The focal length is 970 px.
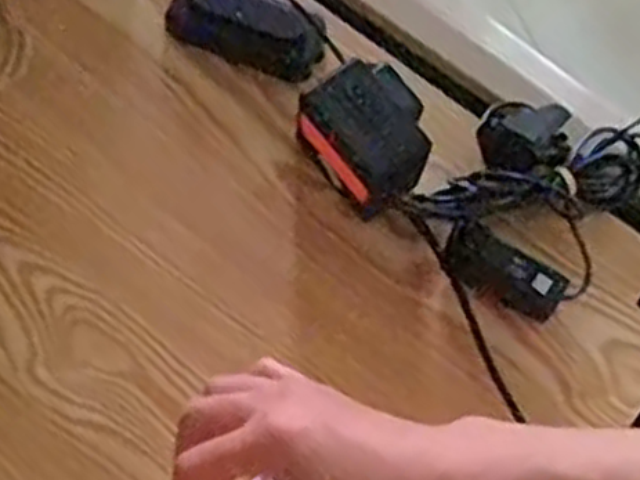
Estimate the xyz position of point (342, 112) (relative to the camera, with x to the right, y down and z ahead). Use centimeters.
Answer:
(1.2, -7.7, 61.0)

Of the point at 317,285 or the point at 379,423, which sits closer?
the point at 379,423

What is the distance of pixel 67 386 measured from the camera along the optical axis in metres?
0.596

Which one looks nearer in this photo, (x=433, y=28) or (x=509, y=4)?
(x=433, y=28)

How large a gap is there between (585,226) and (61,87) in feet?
1.192

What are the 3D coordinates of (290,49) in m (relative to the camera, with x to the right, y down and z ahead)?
(-0.021, -0.130, 0.677)

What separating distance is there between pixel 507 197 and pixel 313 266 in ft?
0.427

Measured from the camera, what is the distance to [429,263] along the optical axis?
0.639 m

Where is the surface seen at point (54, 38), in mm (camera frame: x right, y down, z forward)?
(-188, -142, 681)

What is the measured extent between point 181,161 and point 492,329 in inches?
9.21

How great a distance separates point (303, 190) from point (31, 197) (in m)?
0.183

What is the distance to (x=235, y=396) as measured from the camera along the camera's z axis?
0.430 meters

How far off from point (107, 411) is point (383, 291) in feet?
0.636

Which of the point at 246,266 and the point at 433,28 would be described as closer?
the point at 246,266

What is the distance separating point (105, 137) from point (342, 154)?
0.167 meters

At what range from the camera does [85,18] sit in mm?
690

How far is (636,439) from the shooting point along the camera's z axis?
0.422 meters

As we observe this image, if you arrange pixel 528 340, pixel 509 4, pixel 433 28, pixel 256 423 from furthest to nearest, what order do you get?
pixel 509 4 > pixel 433 28 > pixel 528 340 > pixel 256 423

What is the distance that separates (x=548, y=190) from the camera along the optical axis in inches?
24.87

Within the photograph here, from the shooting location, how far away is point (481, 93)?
2.336ft

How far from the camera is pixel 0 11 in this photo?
26.94 inches

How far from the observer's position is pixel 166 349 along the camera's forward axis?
61.1 centimetres

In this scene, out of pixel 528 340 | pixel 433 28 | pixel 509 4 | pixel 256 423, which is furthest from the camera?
pixel 509 4
